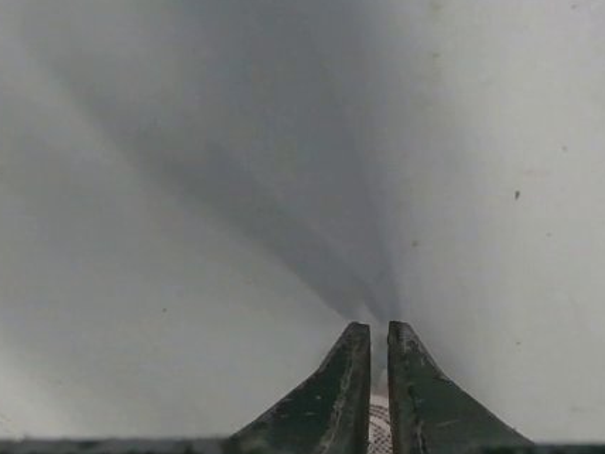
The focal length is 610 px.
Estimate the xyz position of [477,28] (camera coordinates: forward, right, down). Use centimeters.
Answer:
(11.7, 3.4, -3.9)

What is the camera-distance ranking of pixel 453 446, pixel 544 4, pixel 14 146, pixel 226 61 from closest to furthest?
pixel 453 446 → pixel 544 4 → pixel 226 61 → pixel 14 146

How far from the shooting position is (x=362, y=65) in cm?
12.6

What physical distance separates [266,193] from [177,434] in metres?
0.085

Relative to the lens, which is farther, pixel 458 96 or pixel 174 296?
pixel 174 296

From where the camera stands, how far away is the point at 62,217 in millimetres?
161

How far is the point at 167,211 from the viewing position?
0.501 ft

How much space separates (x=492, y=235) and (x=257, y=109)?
0.059m

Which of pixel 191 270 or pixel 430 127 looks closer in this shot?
pixel 430 127

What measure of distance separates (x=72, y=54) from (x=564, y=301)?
0.124 meters

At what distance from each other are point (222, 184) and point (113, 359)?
0.067 m

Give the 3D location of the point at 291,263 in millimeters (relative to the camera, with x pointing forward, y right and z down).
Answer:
(150, -2, 9)

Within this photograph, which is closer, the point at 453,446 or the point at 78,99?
the point at 453,446

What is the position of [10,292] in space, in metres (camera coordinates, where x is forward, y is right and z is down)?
(0.176, -0.079, 0.018)

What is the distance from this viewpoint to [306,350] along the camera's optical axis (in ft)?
0.521

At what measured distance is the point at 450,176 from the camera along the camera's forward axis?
0.130 m

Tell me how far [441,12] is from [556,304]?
70mm

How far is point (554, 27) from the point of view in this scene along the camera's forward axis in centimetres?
11.4

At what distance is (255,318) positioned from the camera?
15.9cm

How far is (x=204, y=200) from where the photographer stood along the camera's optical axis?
149 millimetres

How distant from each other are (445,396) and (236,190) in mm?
74

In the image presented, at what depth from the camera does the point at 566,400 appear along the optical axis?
0.476 ft

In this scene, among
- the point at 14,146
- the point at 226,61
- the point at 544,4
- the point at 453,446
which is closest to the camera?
the point at 453,446
